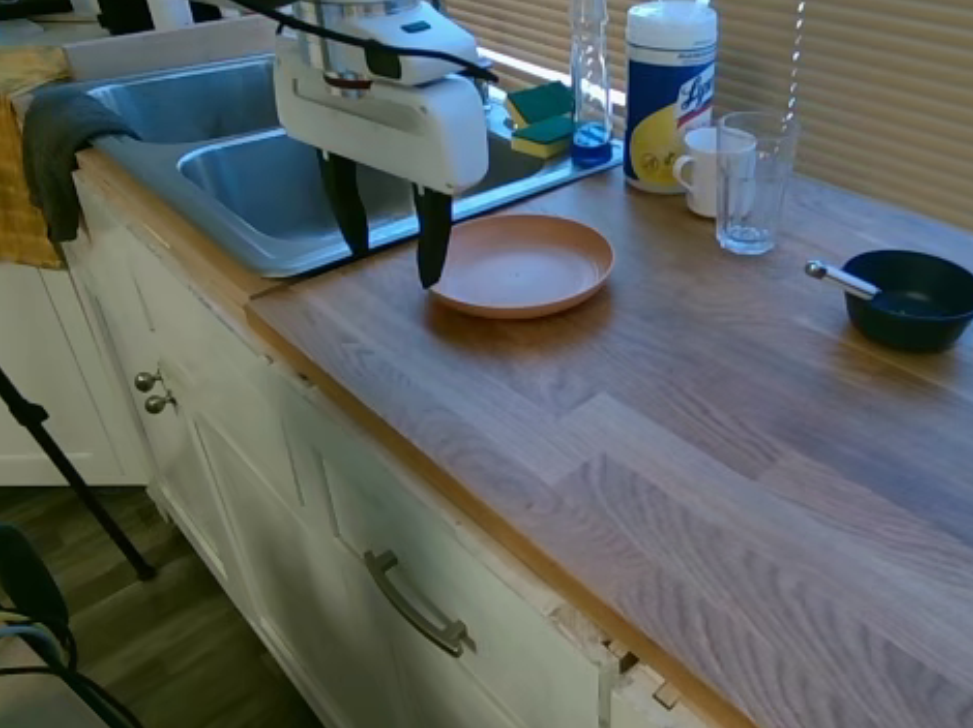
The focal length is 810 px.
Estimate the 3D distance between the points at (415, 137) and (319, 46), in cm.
8.4
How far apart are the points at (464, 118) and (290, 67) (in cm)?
16.5
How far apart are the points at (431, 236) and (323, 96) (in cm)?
13.2
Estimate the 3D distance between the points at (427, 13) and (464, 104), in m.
0.075
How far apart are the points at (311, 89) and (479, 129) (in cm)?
15.1
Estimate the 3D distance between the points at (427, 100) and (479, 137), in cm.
4.7
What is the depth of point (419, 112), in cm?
55.9
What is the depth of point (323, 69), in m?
0.555
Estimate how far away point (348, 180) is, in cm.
66.2
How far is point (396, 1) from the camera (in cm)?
54.3
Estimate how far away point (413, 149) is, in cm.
57.5
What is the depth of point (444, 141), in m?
0.548
